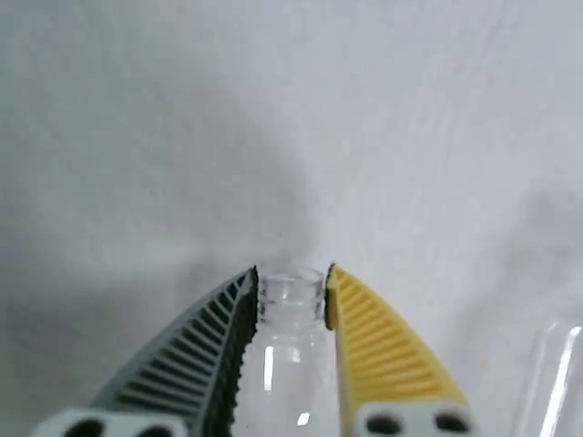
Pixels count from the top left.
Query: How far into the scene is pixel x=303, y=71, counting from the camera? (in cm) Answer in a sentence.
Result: It's 13.7 centimeters away.
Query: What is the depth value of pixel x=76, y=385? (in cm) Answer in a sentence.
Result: The camera is 15.5 centimeters from pixel x=76, y=385.
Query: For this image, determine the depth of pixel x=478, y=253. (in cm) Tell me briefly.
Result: Depth: 14.9 centimeters.
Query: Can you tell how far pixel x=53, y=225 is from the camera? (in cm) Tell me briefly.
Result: Close to 14.5 centimeters.
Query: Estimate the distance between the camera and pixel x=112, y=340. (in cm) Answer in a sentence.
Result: That's 15.2 centimeters.
